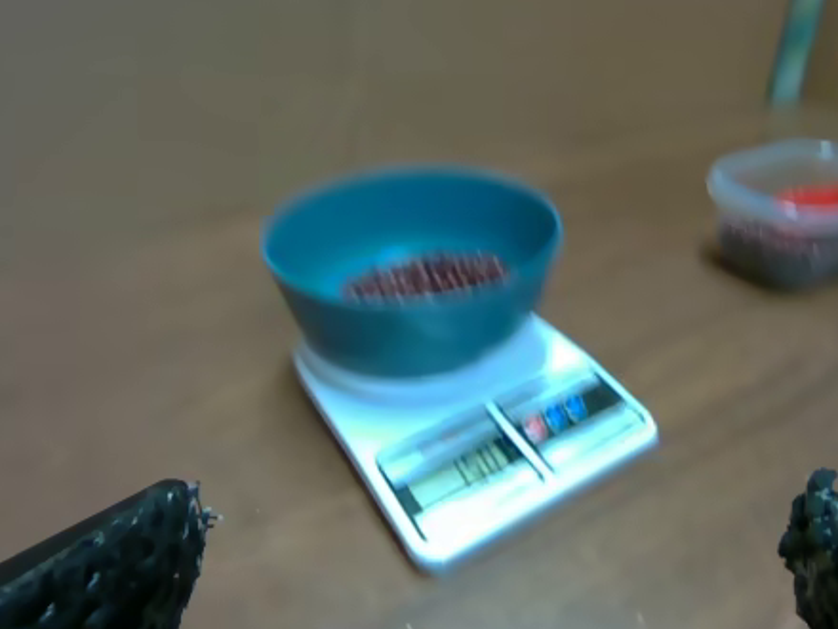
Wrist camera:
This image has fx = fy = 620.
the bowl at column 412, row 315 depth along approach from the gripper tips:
18 centimetres.
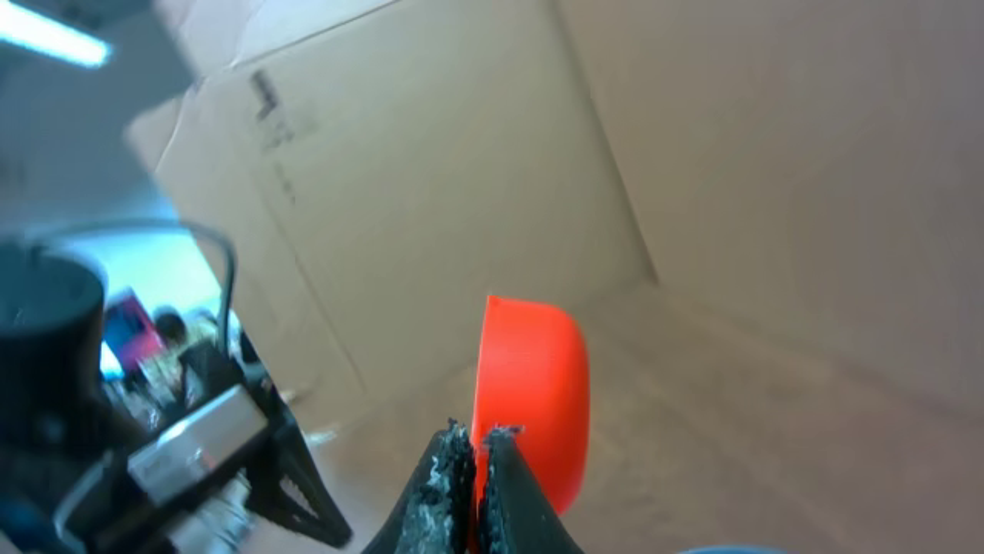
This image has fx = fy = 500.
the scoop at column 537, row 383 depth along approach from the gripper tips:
2 centimetres.
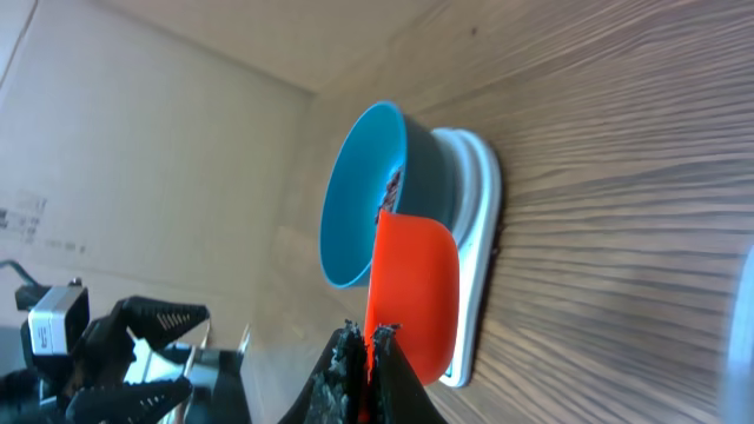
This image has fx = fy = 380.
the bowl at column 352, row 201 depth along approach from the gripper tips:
31 centimetres.
